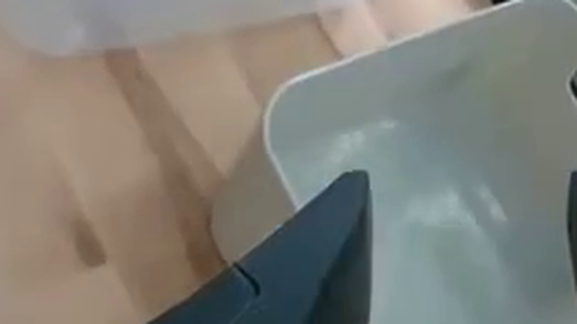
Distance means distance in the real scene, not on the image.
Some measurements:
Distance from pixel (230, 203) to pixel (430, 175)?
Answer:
12.0 cm.
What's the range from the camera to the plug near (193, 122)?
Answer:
Plug not found.
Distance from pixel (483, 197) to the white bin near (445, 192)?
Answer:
2.3 cm.
